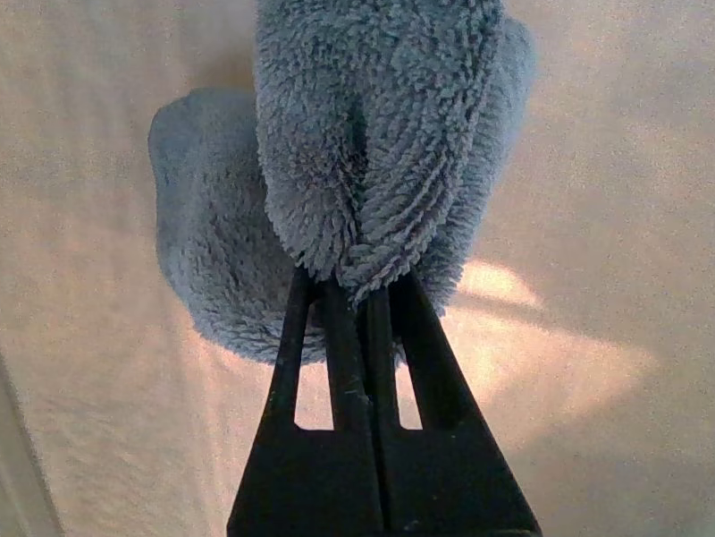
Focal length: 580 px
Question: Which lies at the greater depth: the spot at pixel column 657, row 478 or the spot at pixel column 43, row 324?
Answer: My answer is the spot at pixel column 657, row 478.

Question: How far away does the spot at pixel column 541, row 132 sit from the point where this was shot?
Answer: Estimated at 0.284 meters.

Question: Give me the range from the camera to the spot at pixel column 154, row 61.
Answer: About 0.260 meters from the camera.

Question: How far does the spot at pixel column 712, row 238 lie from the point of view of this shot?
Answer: That's 0.317 meters.

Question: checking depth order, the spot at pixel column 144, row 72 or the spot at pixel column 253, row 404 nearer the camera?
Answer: It's the spot at pixel column 144, row 72.

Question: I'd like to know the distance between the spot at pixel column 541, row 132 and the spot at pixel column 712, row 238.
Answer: It comes to 0.113 meters.

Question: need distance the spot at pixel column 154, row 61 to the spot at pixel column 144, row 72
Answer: About 0.007 meters apart.

